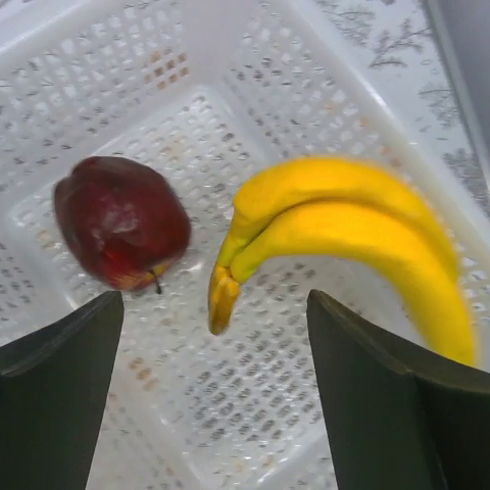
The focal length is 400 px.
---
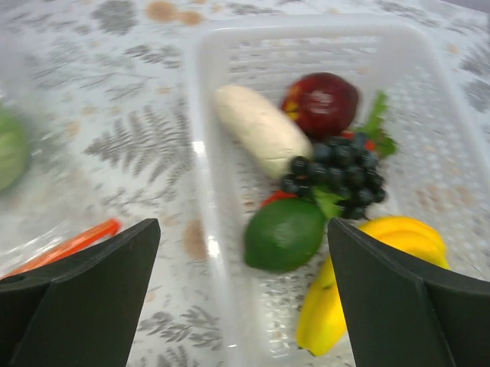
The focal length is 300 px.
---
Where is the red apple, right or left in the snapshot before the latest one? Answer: Left
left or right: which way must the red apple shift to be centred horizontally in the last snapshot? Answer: Left
